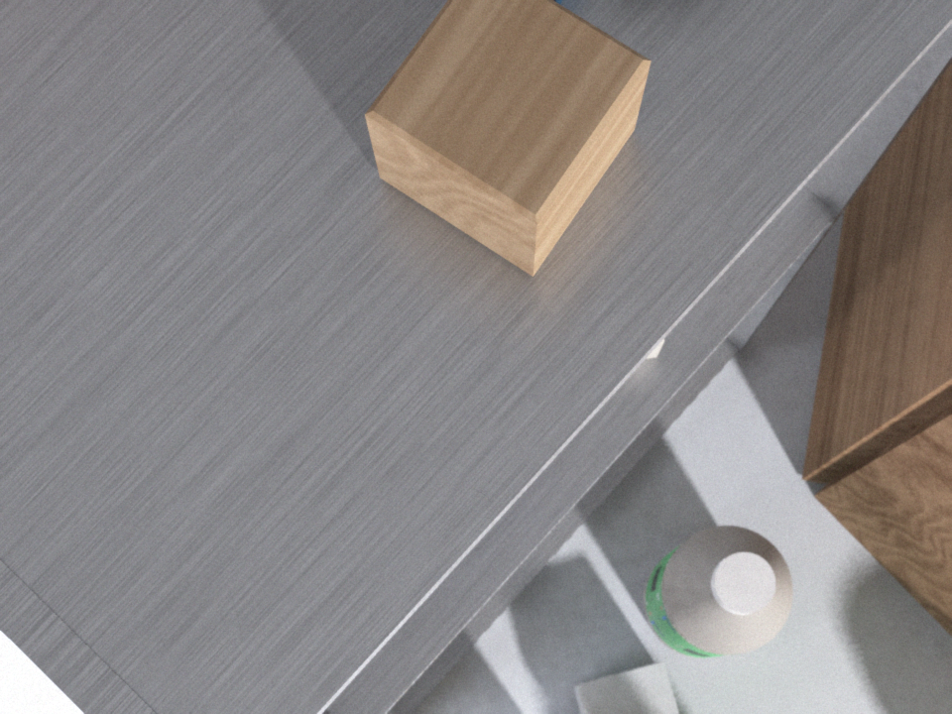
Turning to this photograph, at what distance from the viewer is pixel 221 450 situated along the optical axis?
370 mm

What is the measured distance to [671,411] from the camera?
0.936 metres

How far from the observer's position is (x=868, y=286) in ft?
2.760

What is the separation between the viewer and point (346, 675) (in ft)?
1.176

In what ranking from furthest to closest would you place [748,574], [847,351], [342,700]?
[847,351], [748,574], [342,700]

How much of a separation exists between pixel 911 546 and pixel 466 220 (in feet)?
1.813

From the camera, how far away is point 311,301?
1.239 feet

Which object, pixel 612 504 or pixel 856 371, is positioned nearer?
pixel 856 371

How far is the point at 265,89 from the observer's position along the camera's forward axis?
39.0 cm

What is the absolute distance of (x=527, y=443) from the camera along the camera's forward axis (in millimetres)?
369

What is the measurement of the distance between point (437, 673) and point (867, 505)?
0.269 meters

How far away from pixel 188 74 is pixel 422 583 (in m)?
0.144

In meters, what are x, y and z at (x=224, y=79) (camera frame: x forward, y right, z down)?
(0.390, -0.065, -0.071)

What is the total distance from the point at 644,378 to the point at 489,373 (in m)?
0.291

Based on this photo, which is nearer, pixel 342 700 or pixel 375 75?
pixel 375 75

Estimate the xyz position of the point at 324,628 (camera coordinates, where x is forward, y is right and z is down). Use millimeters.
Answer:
(361, -36, 64)

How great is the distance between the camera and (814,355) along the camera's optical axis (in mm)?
953

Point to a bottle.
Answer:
(719, 593)
